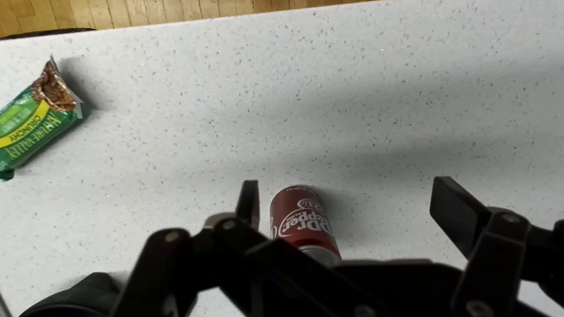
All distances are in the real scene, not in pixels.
Tell me the distance between the point at <359, 64> and the point at <262, 110>. A rough figure will do. -> Around 10cm.
Tell me the distance between the point at <498, 53> and the point at <193, 200>. A rough figure will do. -> Around 33cm.
Tell me the distance between the point at <350, 184> and the point at <239, 35>. A rough figure will do. -> Around 18cm.
Estimate the extra distance from the camera to the point at <426, 198> compared with the point at <498, 53>. A rough figure will do. -> Around 5cm.
Give me the range from the camera to the point at <359, 64>. A rough figure will do. -> Around 30cm.
